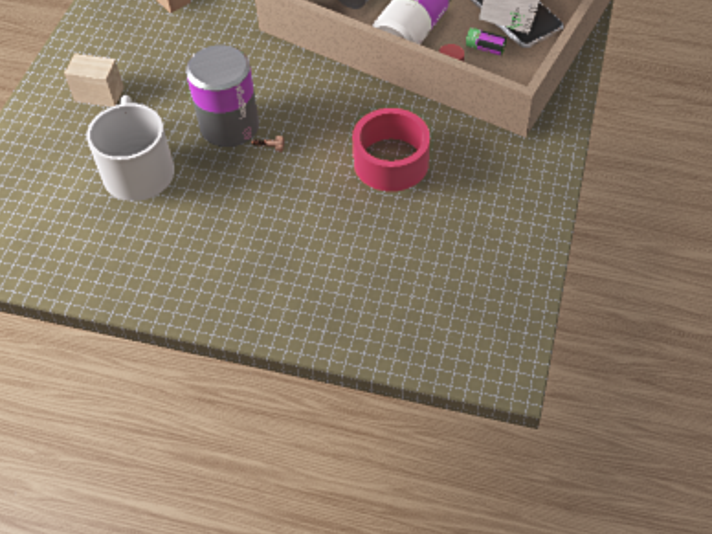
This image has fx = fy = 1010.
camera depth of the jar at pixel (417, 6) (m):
1.31
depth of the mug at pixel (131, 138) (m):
1.25
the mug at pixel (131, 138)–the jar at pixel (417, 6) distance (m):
0.40
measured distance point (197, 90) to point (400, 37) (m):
0.26
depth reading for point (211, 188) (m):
1.23
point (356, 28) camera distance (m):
1.27
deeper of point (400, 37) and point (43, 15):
point (43, 15)
